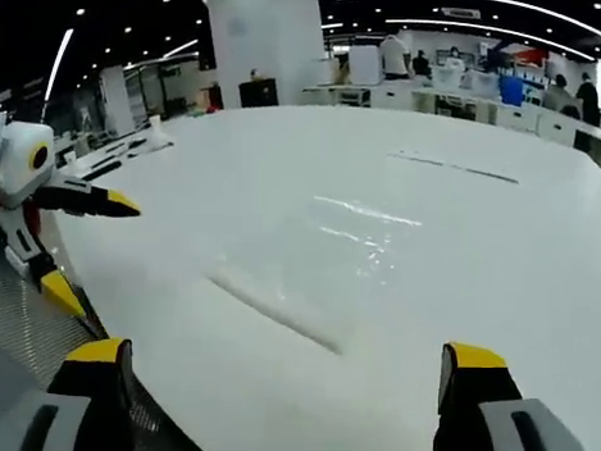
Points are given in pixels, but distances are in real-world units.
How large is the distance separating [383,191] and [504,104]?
227.7 cm

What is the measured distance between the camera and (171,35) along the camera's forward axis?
3.926 meters

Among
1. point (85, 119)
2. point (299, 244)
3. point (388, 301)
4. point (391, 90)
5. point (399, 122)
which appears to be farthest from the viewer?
point (85, 119)

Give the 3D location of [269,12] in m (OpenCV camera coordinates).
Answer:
(-0.266, -2.082, 2.033)

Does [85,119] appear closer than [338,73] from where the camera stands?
No

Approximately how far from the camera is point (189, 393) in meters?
0.165

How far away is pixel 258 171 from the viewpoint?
1.735 feet

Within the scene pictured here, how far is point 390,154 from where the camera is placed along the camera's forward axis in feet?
1.833

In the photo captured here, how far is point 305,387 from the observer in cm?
17.1

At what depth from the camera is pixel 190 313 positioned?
235mm

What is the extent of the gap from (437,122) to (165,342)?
99.1cm

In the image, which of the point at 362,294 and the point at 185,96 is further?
the point at 185,96

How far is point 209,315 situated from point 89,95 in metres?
5.922

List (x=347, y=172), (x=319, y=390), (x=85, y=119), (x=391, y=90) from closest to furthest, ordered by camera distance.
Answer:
1. (x=319, y=390)
2. (x=347, y=172)
3. (x=391, y=90)
4. (x=85, y=119)

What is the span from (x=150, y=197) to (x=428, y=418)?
1.767 ft

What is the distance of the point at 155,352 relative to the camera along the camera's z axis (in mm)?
194

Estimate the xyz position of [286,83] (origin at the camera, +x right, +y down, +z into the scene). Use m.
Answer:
(-0.124, -1.392, 2.409)

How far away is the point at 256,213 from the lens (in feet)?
1.268

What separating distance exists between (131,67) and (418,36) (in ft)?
19.192

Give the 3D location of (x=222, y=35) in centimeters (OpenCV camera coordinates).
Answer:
(-85.1, -214.0, 240.5)

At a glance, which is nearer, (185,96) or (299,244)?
(299,244)

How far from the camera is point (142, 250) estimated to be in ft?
1.067

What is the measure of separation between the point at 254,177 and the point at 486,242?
40.4 centimetres
